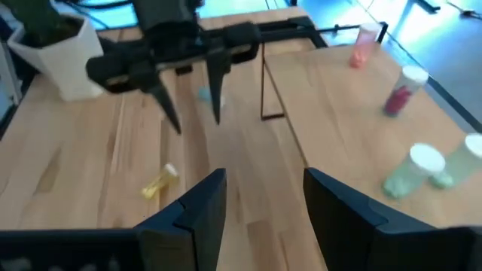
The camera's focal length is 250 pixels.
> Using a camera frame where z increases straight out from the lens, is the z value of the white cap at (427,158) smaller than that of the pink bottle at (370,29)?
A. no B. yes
B. yes
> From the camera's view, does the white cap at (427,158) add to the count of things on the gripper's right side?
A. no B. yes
B. yes
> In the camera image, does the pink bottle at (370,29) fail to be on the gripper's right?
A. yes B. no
B. no
